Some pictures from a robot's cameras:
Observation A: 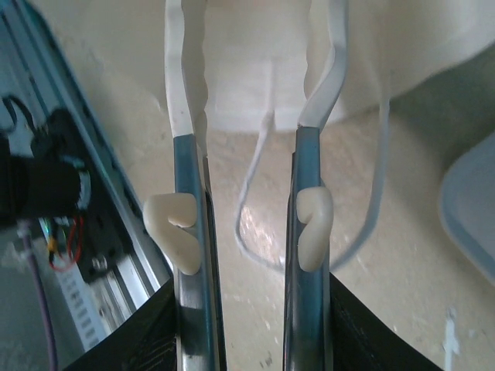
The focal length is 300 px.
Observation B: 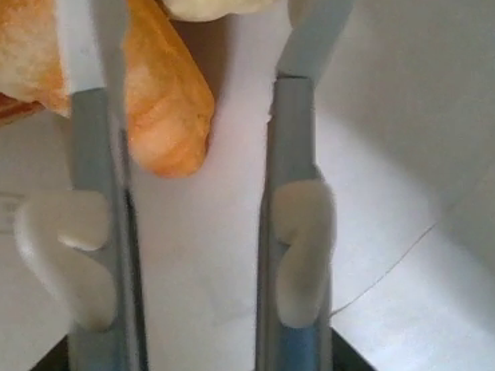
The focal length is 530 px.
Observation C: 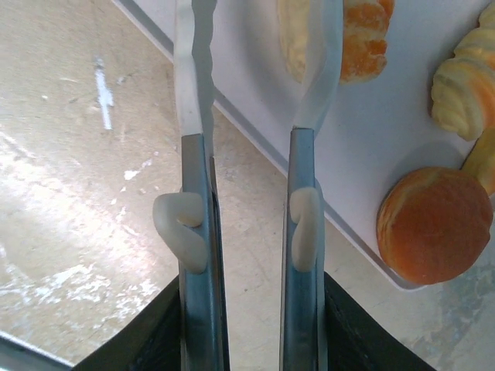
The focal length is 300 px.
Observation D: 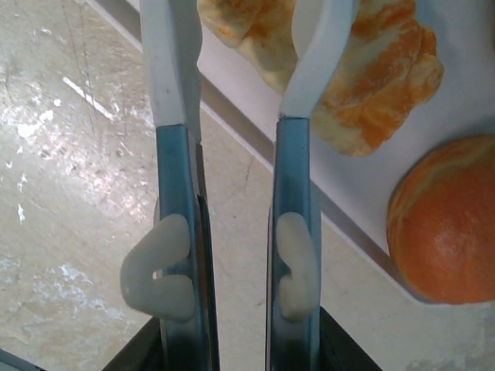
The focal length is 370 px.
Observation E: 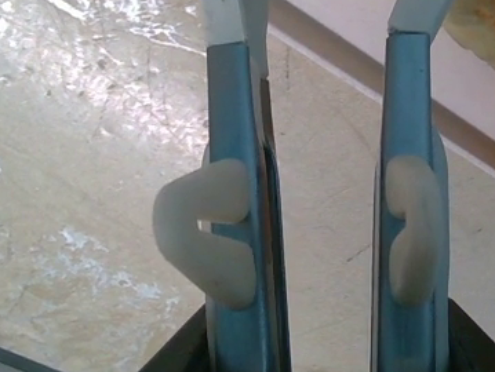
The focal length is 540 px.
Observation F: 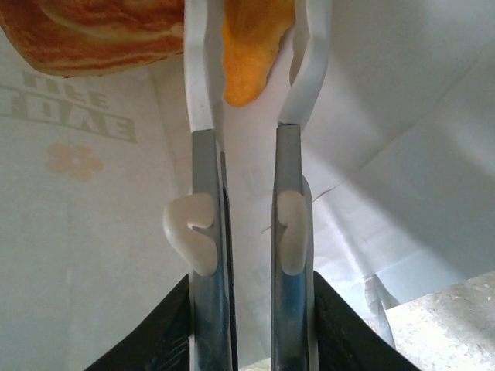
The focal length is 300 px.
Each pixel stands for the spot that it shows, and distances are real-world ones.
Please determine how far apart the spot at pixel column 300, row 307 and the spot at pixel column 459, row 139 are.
3.8in.

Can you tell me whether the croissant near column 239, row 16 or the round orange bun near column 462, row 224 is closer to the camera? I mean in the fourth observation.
The croissant.

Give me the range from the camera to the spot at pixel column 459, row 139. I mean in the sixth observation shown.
4.6in.

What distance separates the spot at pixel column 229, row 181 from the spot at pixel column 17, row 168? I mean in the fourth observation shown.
4.0in.

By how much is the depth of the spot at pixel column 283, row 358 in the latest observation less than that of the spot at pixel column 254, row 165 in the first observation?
6.4in.

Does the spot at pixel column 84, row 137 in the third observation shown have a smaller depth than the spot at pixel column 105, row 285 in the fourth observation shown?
Yes.

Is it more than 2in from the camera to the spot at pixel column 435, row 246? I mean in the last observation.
Yes.

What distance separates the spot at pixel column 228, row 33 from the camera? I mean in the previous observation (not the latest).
3.4in.

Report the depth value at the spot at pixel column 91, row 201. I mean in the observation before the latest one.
8.8in.

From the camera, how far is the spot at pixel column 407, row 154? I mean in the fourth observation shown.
8.0in.

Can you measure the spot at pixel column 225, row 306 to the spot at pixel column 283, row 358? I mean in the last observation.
0.7in.

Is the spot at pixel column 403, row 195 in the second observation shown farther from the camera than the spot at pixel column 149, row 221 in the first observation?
Yes.

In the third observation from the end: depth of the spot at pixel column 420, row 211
7.3in.

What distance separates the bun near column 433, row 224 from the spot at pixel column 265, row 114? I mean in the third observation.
5.6in.

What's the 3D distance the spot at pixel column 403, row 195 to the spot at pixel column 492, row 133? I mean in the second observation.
1.1in.

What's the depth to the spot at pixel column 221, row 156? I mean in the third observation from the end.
7.3in.

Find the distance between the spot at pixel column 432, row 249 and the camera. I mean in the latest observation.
5.0in.

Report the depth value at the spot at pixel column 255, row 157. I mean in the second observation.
7.4in.

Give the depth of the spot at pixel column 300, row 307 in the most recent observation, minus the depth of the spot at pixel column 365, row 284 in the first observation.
-4.9in.

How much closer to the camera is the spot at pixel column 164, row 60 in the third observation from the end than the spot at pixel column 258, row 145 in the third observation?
4.1in.

